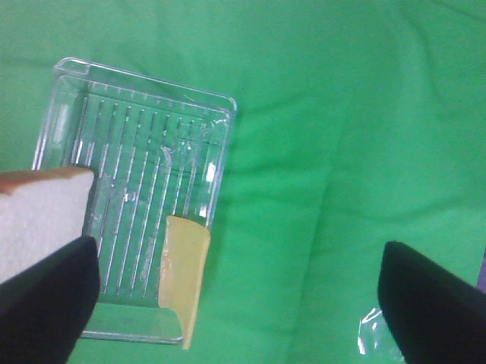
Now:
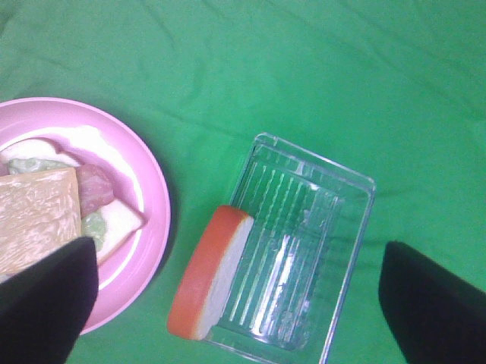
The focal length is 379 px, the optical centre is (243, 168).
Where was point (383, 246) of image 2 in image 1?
[270, 170]
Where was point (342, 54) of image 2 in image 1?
out of view
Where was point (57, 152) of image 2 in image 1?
out of view
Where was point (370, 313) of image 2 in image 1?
[262, 247]
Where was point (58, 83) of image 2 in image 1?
out of view
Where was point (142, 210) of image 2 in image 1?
out of view
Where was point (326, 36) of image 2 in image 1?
out of view
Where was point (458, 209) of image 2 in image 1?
[359, 110]
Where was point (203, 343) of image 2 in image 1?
hidden
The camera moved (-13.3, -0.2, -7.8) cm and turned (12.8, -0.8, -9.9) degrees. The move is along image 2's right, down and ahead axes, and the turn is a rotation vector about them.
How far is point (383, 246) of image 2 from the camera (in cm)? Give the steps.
In image 1: (270, 170)
Lens distortion: small
With the camera's turn undone = (270, 170) rotated by (-12.8, 0.8, 9.9) degrees = (268, 261)
Disparity in x = 268 - 383 = -115 px
Pixels from centre = 268 - 243 = 25 px
Depth = (focal length * move right - pixels from centre * move ahead) / disparity = (379 * (-13.3) - 25 * (-7.8)) / (-115) = (-5040.7 - (-195)) / (-115) = -4845.7 / (-115) = 42.1 cm
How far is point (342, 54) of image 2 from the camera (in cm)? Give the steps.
In image 1: out of view, so can't triangulate
Estimated depth: about 44.7 cm
